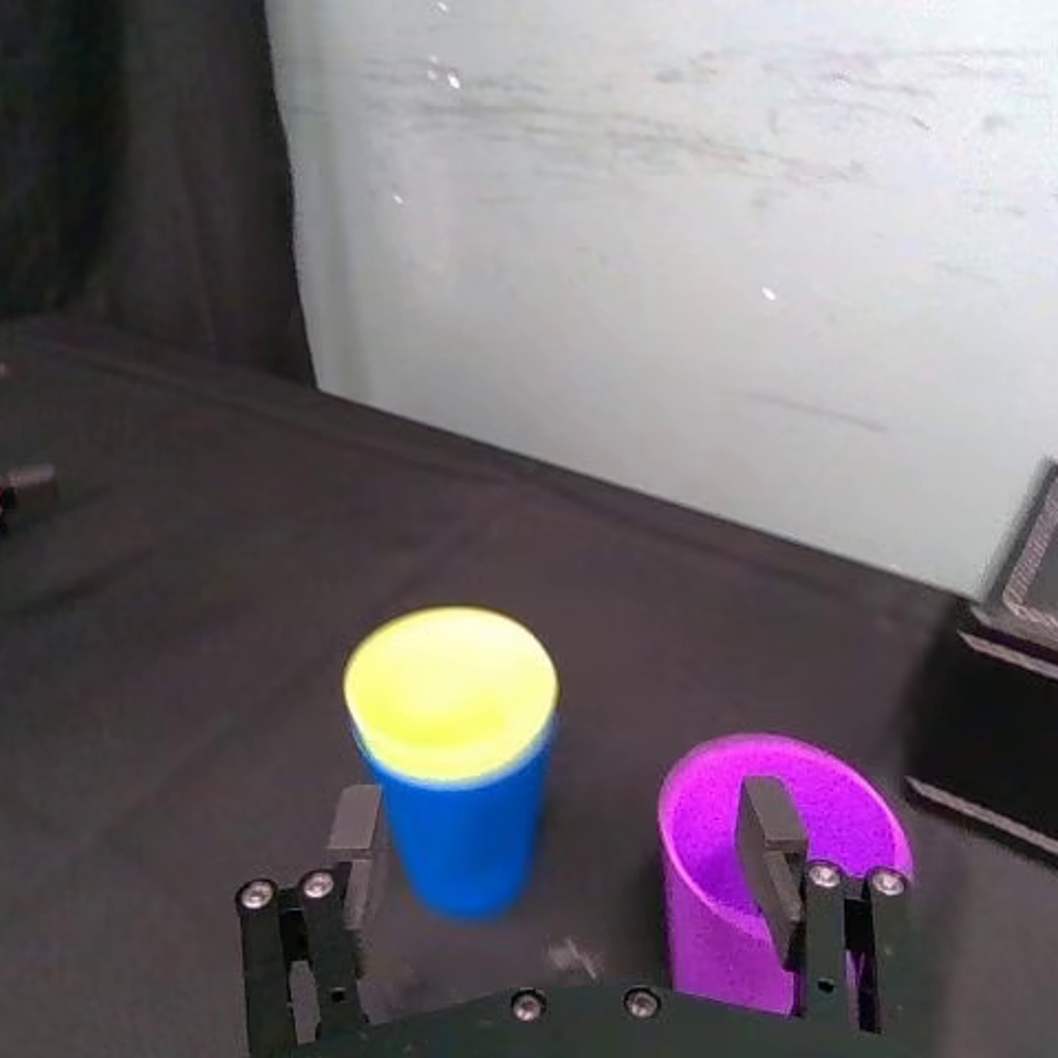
Question: Planning a pinch grasp: is the blue cup at column 450, row 688 narrower than the 3.5 centimeters finger gap?
Answer: No

Question: Please tell me the depth of the purple cup at column 721, row 946 as seen from the camera. In cm, please.
Answer: 22.4

Question: how far away is the blue cup at column 450, row 688 from the camera in this shot
In cm, please.
Answer: 27.4

